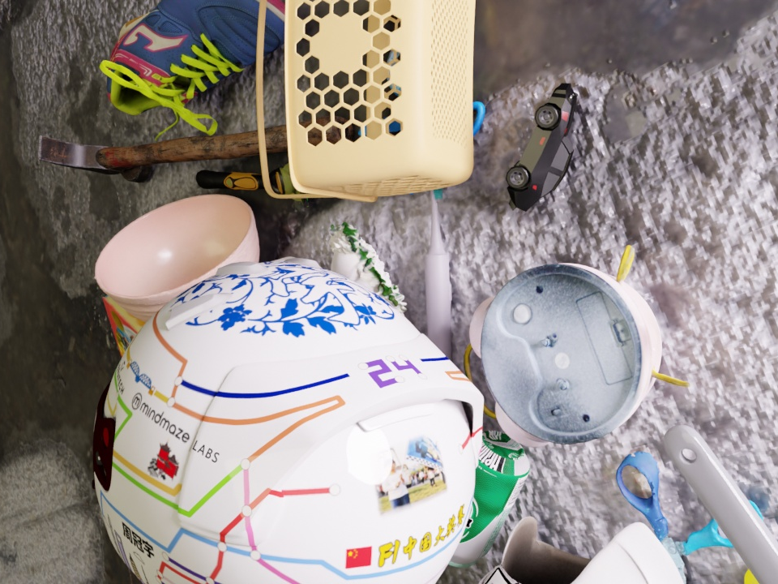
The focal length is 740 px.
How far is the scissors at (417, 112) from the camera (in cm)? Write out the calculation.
Edge pixels: (407, 41), (406, 194)
True size across the line of sight ≈ 12.2 cm
Size in the image = √((407 - 406)² + (194 - 41)²) = 153 px
Distance from the camera = focal length · true size / size in the image = 740 · 12.2 / 153 = 59.0 cm
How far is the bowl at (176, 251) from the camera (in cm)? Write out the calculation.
Edge pixels: (102, 290), (252, 210)
True size across the line of sight ≈ 16.0 cm
Size in the image = √((252 - 102)² + (290 - 210)²) = 170 px
Distance from the camera = focal length · true size / size in the image = 740 · 16.0 / 170 = 69.6 cm
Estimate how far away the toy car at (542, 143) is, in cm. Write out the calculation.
Edge pixels: (572, 86), (515, 208)
True size across the line of sight ≈ 9.2 cm
Size in the image = √((572 - 515)² + (208 - 86)²) = 135 px
Distance from the camera = focal length · true size / size in the image = 740 · 9.2 / 135 = 50.4 cm
